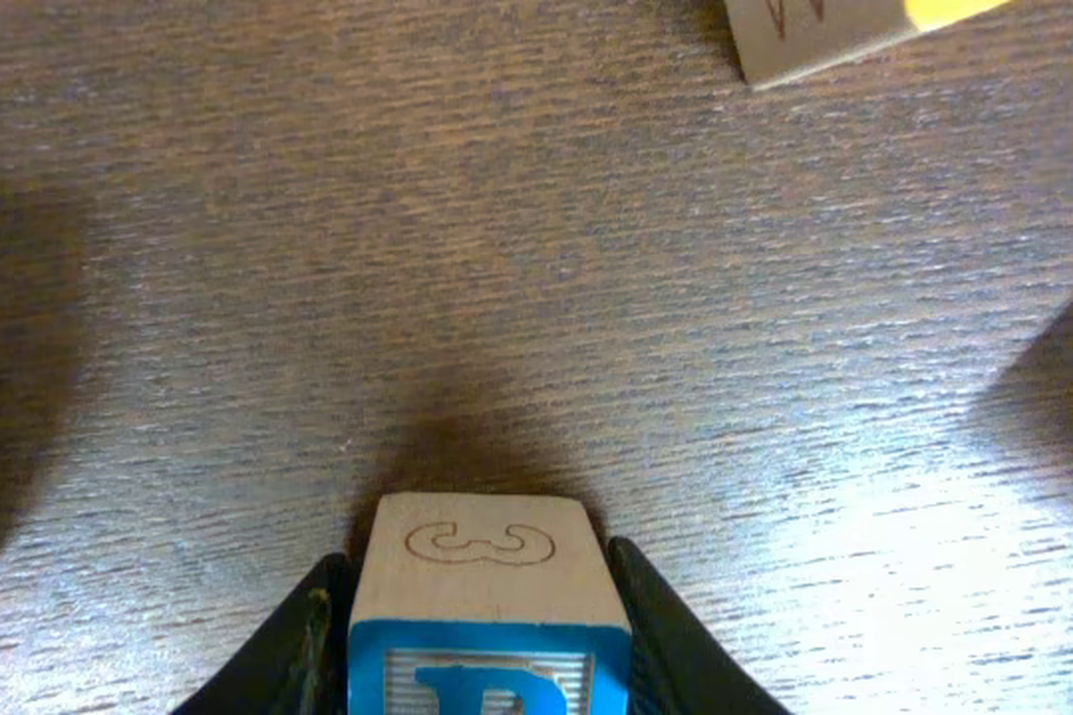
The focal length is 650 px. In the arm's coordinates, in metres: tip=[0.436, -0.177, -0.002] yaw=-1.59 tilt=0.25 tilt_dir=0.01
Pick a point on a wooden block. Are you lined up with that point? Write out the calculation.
Wooden block: pixel (487, 628)
Going straight down, the gripper lands at: (453, 588)
Gap right in the image ≈ 0.004 m
Gap up in the image ≈ 0.009 m (as if seen from straight overhead; perspective puts the point's pixel below the landing spot)
Image right, in the arm's axes = (cos(yaw), sin(yaw)) = (cos(-1.59), sin(-1.59)) = (-0.019, -1.000)
Image up, in the arm's axes = (-sin(yaw), cos(yaw)) = (1.000, -0.019)
Move = gap right · image right + gap up · image up = 0.004 · (-0.019, -1.000) + 0.009 · (1.000, -0.019) = (0.009, -0.004) m
Target = tip + move = (0.436, -0.177) + (0.009, -0.004) = (0.445, -0.181) m
Distance to move = √(0.009² + (-0.004)²) = 0.010 m
Lined up (within 0.02 m)? 0.010 < 0.02, so yes
